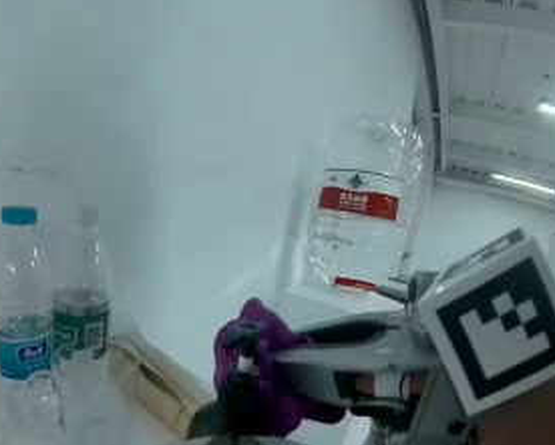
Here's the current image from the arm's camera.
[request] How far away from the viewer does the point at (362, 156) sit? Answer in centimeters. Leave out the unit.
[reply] 77.6
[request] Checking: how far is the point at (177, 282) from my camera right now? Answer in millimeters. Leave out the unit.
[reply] 526
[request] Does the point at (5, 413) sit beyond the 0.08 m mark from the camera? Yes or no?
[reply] yes
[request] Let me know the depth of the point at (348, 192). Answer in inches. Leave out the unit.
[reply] 28.8
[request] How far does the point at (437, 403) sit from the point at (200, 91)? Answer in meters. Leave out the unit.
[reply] 0.536
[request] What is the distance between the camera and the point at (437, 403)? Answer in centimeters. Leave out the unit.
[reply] 14.8
